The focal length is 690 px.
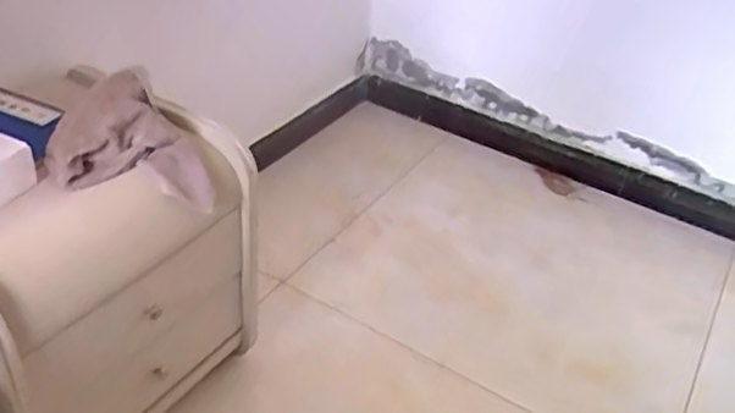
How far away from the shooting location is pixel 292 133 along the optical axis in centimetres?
169.1

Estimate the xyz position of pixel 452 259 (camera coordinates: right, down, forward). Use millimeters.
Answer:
(206, 129, 1675)

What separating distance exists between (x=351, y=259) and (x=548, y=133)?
29.46 inches

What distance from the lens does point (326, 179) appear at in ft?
5.401

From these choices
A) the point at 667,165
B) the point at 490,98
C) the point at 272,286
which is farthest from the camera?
the point at 490,98

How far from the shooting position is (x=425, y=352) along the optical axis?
140.1 centimetres

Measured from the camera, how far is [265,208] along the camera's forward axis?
161.8 cm

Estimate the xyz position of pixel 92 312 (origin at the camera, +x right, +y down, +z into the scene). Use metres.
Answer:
(-0.371, 0.142, 0.928)

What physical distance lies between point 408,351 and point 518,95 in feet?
2.527

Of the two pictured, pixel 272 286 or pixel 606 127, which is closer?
pixel 272 286

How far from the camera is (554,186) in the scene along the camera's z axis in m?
1.890

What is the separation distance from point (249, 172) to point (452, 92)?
1157mm

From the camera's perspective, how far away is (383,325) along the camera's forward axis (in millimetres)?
1460

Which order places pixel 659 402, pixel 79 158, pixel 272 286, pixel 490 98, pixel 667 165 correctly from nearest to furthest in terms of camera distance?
pixel 79 158, pixel 659 402, pixel 272 286, pixel 667 165, pixel 490 98

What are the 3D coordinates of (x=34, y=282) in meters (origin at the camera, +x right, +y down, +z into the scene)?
(-0.437, 0.100, 0.906)

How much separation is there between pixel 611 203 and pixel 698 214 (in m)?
0.243

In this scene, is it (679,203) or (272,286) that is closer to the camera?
(272,286)

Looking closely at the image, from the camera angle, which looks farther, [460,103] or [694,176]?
[460,103]

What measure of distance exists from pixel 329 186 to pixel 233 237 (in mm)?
609

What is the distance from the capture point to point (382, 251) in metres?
1.500

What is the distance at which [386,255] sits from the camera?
1.490 metres

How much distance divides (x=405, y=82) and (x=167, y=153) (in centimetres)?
125.7

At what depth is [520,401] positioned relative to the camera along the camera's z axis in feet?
4.096
